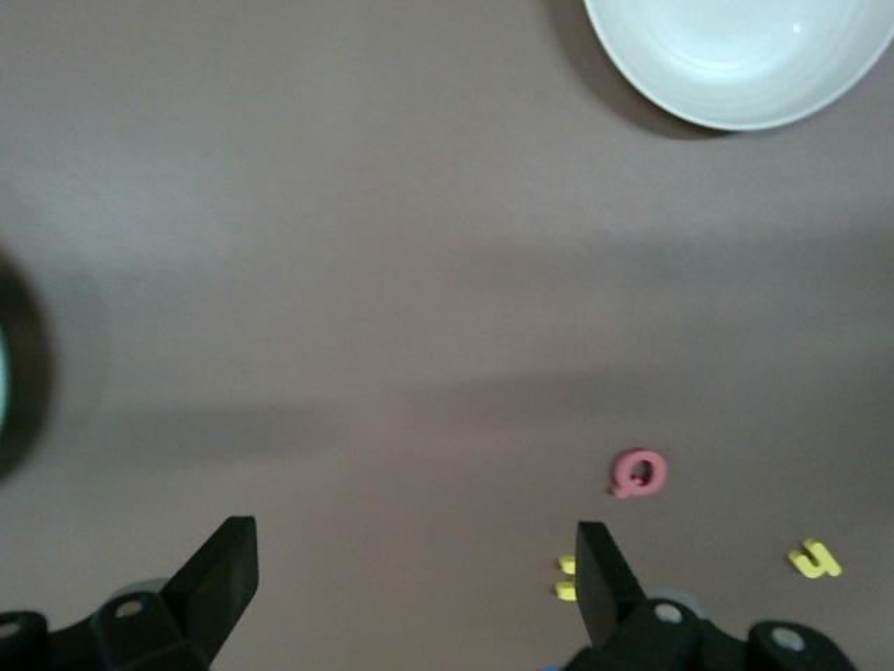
**Question:** How should I move, left or right, to get my gripper in line with the cream plate near x=739, y=63?
**Answer:** Right

**Question:** How far does the arm still need to advance before the fingertips are even with the cream plate near x=739, y=63, in cm?
**Answer:** Approximately 17.4 centimetres

**Question:** On the wrist camera, does the arm need to shift up or down to be pointed dead at the cream plate near x=739, y=63?
**Answer:** Up

